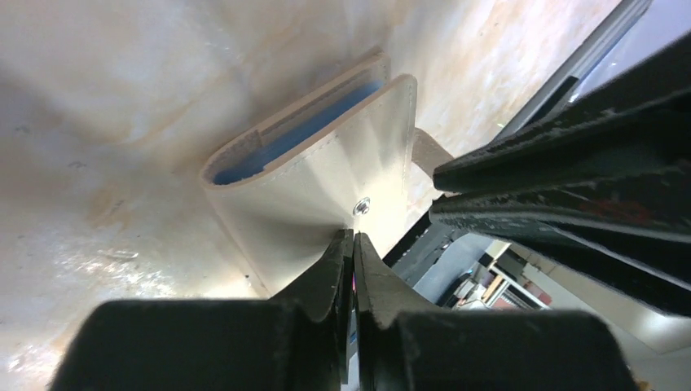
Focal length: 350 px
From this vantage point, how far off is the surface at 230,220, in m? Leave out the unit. 0.100
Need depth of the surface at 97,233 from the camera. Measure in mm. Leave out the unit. 88
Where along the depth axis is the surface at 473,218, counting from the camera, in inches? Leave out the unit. 4.4
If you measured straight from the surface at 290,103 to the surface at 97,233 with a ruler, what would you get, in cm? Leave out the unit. 6.3
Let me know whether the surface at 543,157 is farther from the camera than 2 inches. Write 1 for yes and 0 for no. 1
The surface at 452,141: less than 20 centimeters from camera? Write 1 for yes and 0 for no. 0
